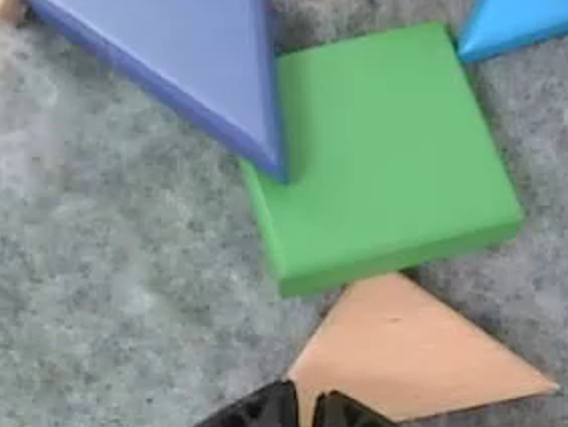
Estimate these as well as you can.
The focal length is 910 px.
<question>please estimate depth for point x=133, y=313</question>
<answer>I'd say 13.5 centimetres.</answer>
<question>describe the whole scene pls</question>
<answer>A close-up looking down at several flat, coloured blocks on a speckled surface. A green square sits near the middle with a purplish-blue pointed piece overlapping its left side, a tan triangle below it and part of a bright blue piece at the top right. Black gripper tips show at the bottom edge, by the tan triangle.</answer>
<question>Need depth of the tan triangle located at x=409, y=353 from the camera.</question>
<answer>Around 12.7 centimetres.</answer>
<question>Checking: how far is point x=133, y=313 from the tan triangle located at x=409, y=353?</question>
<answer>It's about 4.1 centimetres.</answer>
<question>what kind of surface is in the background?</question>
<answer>It's a mottled grey surface.</answer>
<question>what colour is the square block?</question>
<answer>The square block is green.</answer>
